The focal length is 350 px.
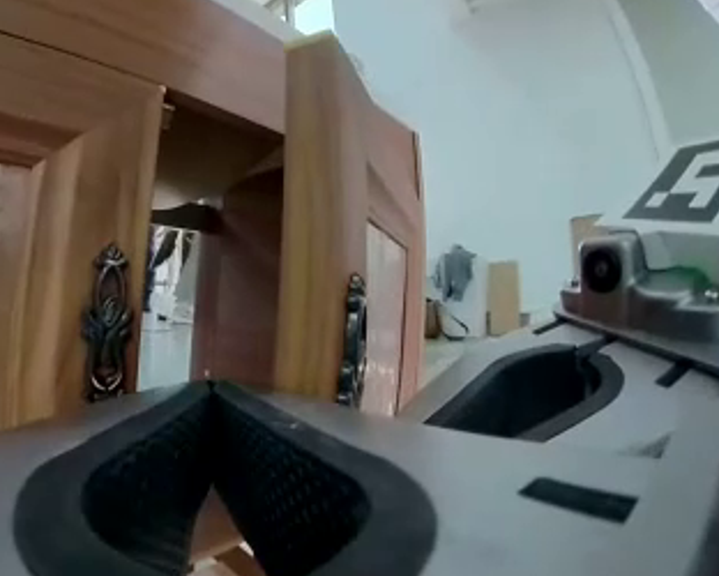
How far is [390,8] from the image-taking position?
3064mm

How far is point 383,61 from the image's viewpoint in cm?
318.2

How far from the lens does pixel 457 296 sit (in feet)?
8.665

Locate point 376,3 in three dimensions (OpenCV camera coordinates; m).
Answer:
(0.445, -2.995, 3.143)

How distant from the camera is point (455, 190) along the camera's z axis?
115.42 inches

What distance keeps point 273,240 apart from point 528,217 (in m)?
2.602

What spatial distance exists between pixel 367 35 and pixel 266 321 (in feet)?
12.679

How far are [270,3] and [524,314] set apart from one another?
5.786m

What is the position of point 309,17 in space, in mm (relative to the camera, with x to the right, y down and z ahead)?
(-410, -3844, 4100)

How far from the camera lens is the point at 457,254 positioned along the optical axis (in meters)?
2.644

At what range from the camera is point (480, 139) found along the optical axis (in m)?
2.786

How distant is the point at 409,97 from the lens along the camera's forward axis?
3.082 m

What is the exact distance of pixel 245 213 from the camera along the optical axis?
0.520 meters

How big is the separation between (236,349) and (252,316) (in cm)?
6.5

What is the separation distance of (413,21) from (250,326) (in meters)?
3.655

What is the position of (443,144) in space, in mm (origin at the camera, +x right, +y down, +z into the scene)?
(773, -1180, 2952)

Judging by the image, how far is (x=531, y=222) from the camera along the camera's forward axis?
8.690 feet
